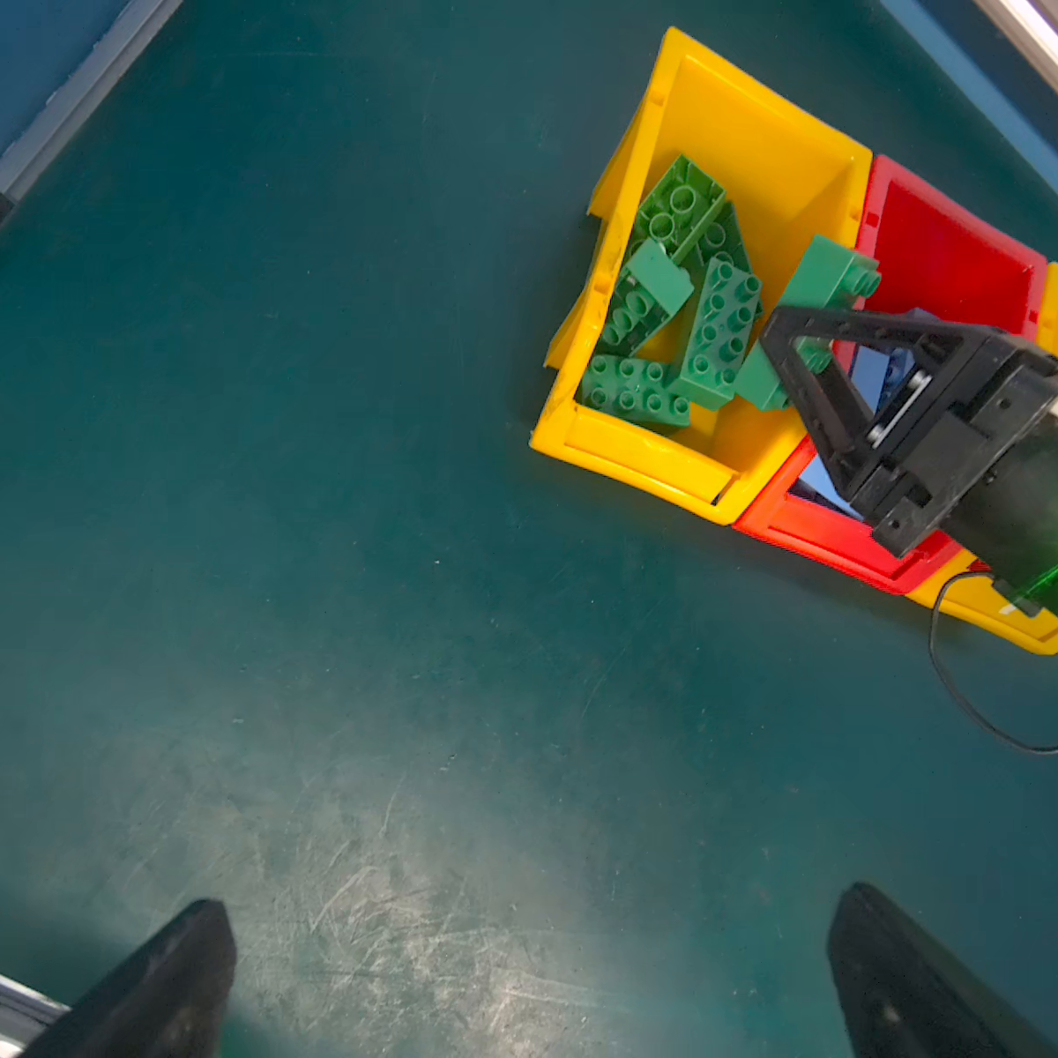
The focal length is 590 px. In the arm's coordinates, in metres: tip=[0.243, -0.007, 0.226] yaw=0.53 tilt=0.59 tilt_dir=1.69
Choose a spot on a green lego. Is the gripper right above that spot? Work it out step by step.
Green lego: at (725, 310)
Spot straight below the gripper: (408, 695)
Gap right in the image ≈ 0.159 m
Gap up in the image ≈ 0.188 m
Image right, in the arm's axes = (cos(yaw), sin(yaw)) = (cos(0.53), sin(0.53)) = (0.863, 0.506)
Image up, in the arm's axes = (-sin(yaw), cos(yaw)) = (-0.506, 0.863)
Move = gap right * image right + gap up * image up = 0.159 * (0.863, 0.506) + 0.188 * (-0.506, 0.863) = (0.042, 0.243) m
New position = tip + move = (0.243, -0.007) + (0.042, 0.243) = (0.285, 0.236) m
Length of the move = sqrt(0.042^2 + 0.243^2) = 0.247 m
Lined up (within 0.02 m)? 0.247 >= 0.02, so no
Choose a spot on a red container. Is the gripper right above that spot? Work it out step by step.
Red container: at (954, 270)
Spot straight below the gripper: (408, 695)
Gap right in the image ≈ 0.305 m
Gap up in the image ≈ 0.224 m
Image right, in the arm's axes = (cos(yaw), sin(yaw)) = (cos(0.53), sin(0.53)) = (0.863, 0.506)
Image up, in the arm's axes = (-sin(yaw), cos(yaw)) = (-0.506, 0.863)
Move = gap right * image right + gap up * image up = 0.305 * (0.863, 0.506) + 0.224 * (-0.506, 0.863) = (0.150, 0.348) m
New position = tip + move = (0.243, -0.007) + (0.150, 0.348) = (0.393, 0.341) m
Length of the move = sqrt(0.150^2 + 0.348^2) = 0.379 m
Lined up (within 0.02 m)? 0.379 >= 0.02, so no
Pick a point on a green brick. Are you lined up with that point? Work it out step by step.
Green brick: at (837, 277)
Spot straight below the gripper: (408, 695)
Gap right in the image ≈ 0.157 m
Gap up in the image ≈ 0.165 m
Image right, in the arm's axes = (cos(yaw), sin(yaw)) = (cos(0.53), sin(0.53)) = (0.863, 0.506)
Image up, in the arm's axes = (-sin(yaw), cos(yaw)) = (-0.506, 0.863)
Move = gap right * image right + gap up * image up = 0.157 * (0.863, 0.506) + 0.165 * (-0.506, 0.863) = (0.052, 0.222) m
New position = tip + move = (0.243, -0.007) + (0.052, 0.222) = (0.295, 0.215) m
Length of the move = sqrt(0.052^2 + 0.222^2) = 0.228 m
Lined up (within 0.02 m)? 0.228 >= 0.02, so no
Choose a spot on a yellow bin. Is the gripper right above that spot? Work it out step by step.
Yellow bin: at (790, 170)
Spot straight below the gripper: (408, 695)
Gap right in the image ≈ 0.193 m
Gap up in the image ≈ 0.258 m
Image right, in the arm's axes = (cos(yaw), sin(yaw)) = (cos(0.53), sin(0.53)) = (0.863, 0.506)
Image up, in the arm's axes = (-sin(yaw), cos(yaw)) = (-0.506, 0.863)
Move = gap right * image right + gap up * image up = 0.193 * (0.863, 0.506) + 0.258 * (-0.506, 0.863) = (0.036, 0.320) m
New position = tip + move = (0.243, -0.007) + (0.036, 0.320) = (0.279, 0.313) m
Length of the move = sqrt(0.036^2 + 0.320^2) = 0.322 m
Lined up (within 0.02 m)? 0.322 >= 0.02, so no
